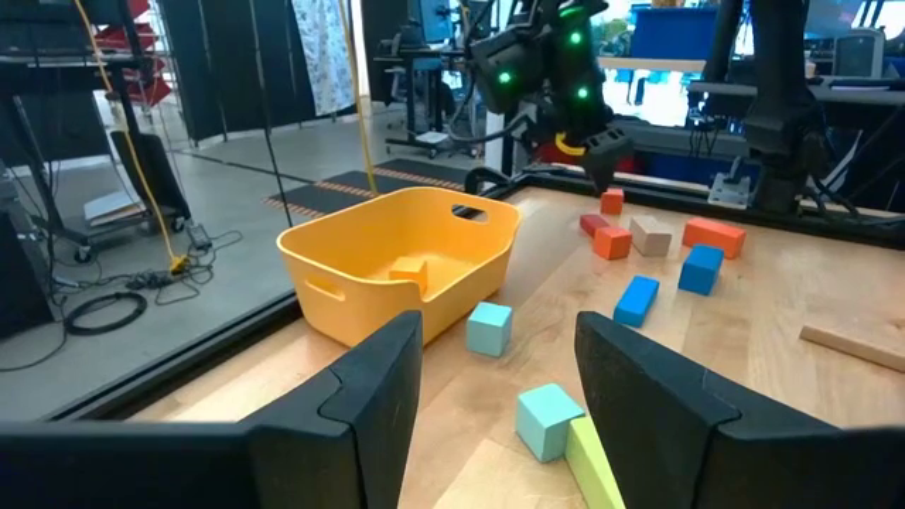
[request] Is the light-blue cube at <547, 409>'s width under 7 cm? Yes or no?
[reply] yes
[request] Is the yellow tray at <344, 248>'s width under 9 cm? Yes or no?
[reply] no
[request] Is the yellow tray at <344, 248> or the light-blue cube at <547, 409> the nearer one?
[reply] The light-blue cube is closer.
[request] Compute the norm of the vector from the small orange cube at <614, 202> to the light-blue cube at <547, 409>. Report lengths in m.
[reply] Just about 0.456 m.
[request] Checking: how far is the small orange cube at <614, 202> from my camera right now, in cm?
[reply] 66.1 cm or so.
